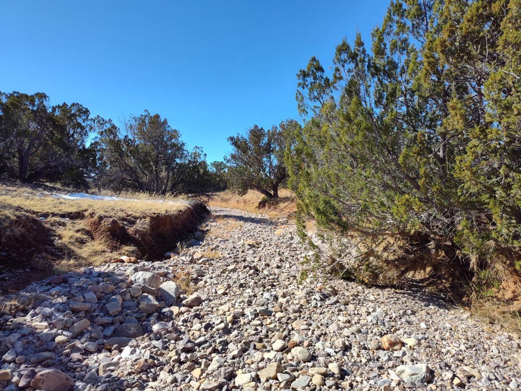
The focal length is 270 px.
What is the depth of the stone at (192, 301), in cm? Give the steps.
Endpoints: (183, 306), (201, 297)
Actual span ≈ 35.3 cm
Span in the image = √((201 - 183)² + (306 - 297)²) = 20 px
Distance from the camera = focal length · actual span / span in the image = 270 · 35.3 / 20 = 476.6 cm
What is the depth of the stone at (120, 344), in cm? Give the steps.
Endpoints: (104, 344), (132, 339)
Actual span ≈ 38.6 cm
Span in the image = √((132 - 104)² + (344 - 339)²) = 28 px
Distance from the camera = focal length · actual span / span in the image = 270 · 38.6 / 28 = 372.2 cm
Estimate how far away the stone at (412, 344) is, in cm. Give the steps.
Endpoints: (403, 341), (419, 341)
Actual span ≈ 20.7 cm
Span in the image = 419 - 403 = 16 px
Distance from the camera = focal length · actual span / span in the image = 270 · 20.7 / 16 = 349.3 cm
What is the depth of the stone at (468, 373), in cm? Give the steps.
Endpoints: (456, 371), (480, 374)
Actual span ≈ 25.4 cm
Span in the image = √((480 - 456)² + (374 - 371)²) = 24 px
Distance from the camera = focal length · actual span / span in the image = 270 · 25.4 / 24 = 285.8 cm
